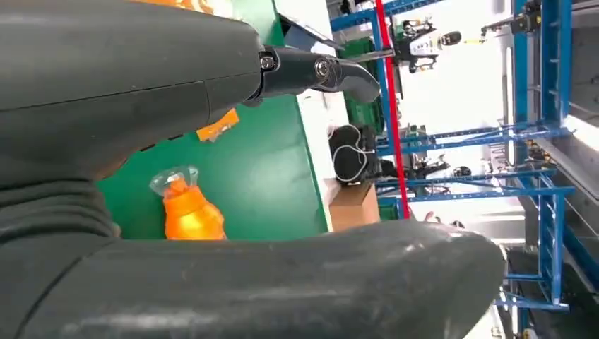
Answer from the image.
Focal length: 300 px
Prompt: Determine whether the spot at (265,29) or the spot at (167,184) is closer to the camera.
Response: spot at (167,184)

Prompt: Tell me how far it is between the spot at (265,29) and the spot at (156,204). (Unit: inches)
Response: 20.6

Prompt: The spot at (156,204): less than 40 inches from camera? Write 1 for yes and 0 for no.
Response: 1

